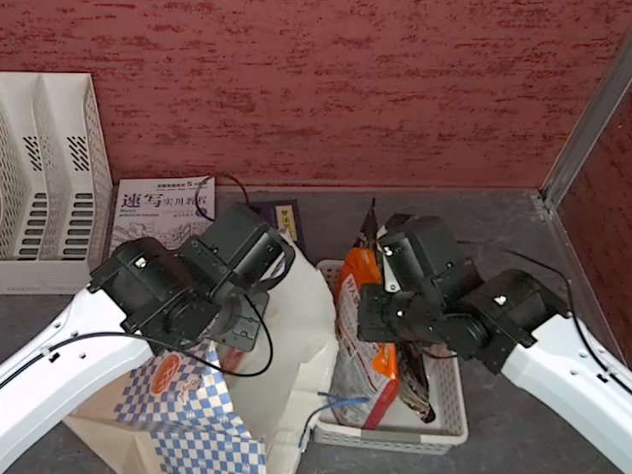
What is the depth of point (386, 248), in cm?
60.4
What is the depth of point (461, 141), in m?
1.184
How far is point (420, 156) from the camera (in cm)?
121.0
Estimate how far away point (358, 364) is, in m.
0.828
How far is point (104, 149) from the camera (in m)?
1.149
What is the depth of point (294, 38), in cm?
100.8
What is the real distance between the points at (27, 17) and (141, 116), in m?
0.256
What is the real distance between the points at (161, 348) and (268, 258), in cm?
12.6
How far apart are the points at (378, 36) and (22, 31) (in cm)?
58.1
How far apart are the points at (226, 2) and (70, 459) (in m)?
0.727
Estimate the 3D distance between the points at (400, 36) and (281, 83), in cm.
21.1
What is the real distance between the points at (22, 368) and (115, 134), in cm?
78.2
